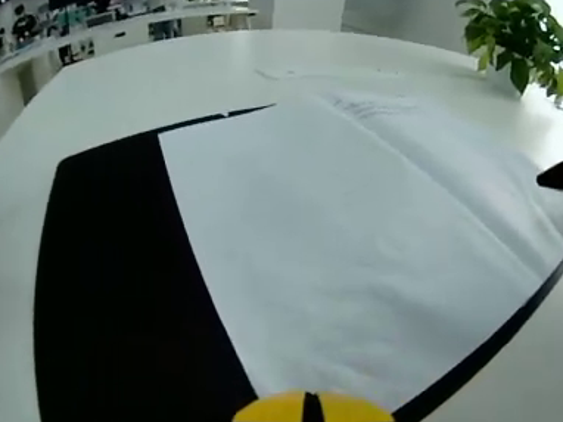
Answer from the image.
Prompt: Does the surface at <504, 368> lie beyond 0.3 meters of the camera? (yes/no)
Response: No.

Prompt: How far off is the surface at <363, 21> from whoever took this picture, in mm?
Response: About 2945 millimeters.

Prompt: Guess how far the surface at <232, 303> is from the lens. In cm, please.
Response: About 15 centimeters.

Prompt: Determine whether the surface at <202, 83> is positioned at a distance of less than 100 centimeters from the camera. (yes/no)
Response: Yes.

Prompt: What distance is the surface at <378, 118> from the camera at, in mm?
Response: About 318 millimeters.

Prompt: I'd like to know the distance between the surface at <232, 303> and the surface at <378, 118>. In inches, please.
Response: About 10 inches.

